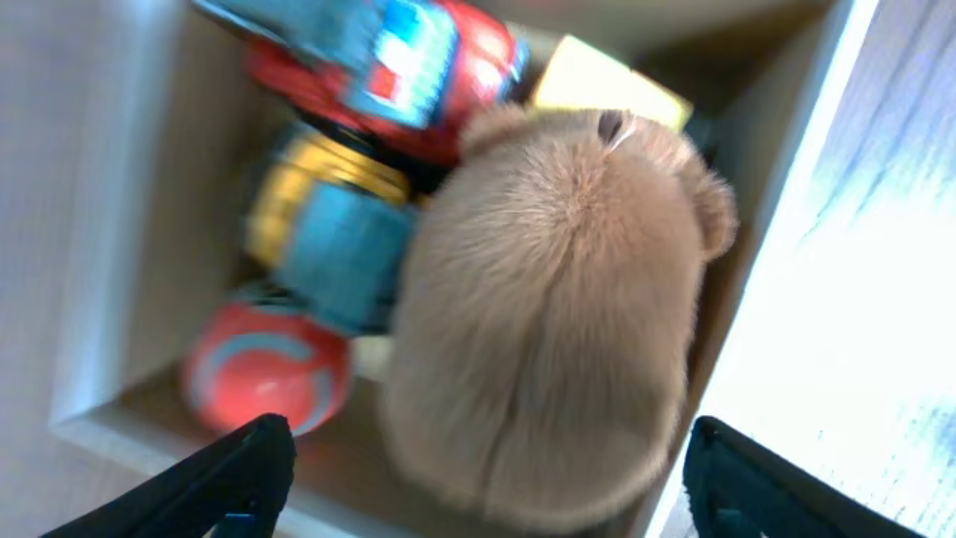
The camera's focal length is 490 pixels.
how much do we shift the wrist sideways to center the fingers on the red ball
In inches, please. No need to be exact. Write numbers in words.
Three inches left.
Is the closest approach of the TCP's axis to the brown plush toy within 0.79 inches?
Nope.
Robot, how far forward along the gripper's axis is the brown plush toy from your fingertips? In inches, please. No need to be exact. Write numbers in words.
One inch.
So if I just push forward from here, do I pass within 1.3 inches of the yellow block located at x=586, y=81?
Nope.
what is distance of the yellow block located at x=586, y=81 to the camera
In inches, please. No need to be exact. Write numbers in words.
Seven inches.
